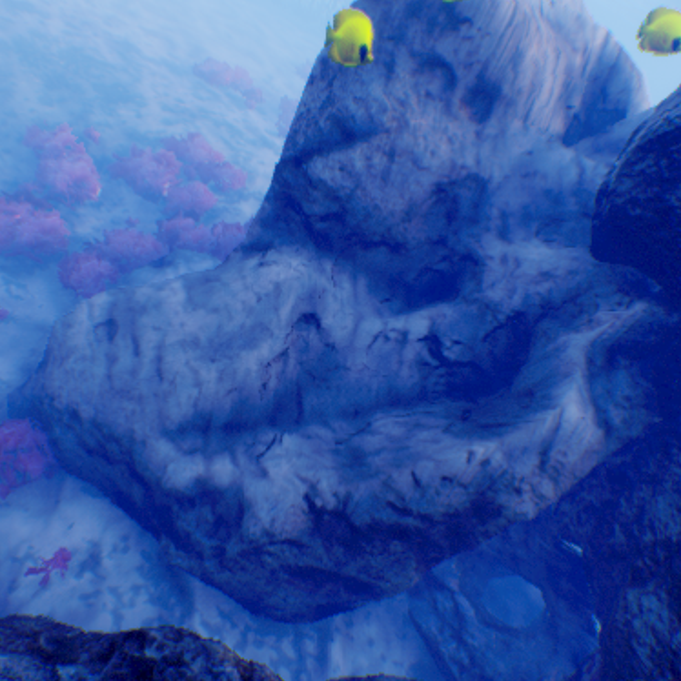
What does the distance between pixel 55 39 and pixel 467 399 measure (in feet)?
57.9

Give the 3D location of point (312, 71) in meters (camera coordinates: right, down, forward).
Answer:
(-0.39, -3.53, 7.61)

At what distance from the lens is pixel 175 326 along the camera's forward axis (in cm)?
768

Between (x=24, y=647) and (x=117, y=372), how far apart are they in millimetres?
4445

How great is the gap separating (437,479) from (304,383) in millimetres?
2412

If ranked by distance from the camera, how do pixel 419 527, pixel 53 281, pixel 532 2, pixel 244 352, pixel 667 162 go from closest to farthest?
pixel 667 162 < pixel 419 527 < pixel 244 352 < pixel 532 2 < pixel 53 281

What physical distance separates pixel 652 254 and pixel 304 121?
14.0 feet

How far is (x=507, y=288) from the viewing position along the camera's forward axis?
292 inches

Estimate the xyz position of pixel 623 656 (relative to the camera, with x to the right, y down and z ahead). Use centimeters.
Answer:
(222, 250, 479)

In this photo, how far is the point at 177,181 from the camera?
14.6m

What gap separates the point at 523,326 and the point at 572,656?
4311 mm

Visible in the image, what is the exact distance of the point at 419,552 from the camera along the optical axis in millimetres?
6552

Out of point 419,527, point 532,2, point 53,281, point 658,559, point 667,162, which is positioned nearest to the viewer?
point 658,559

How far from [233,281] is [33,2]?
17.9 metres

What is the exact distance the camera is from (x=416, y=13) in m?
6.84

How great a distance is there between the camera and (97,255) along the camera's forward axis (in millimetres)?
11408

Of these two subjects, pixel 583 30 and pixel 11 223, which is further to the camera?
pixel 11 223

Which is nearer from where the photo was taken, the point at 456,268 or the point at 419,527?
the point at 419,527

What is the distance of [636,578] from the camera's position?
17.2 feet

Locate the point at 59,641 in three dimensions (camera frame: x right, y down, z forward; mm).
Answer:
(-1851, 1969, 3715)

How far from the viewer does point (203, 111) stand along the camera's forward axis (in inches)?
721

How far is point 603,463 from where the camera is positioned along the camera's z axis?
278 inches

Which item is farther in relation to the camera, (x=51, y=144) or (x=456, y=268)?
(x=51, y=144)
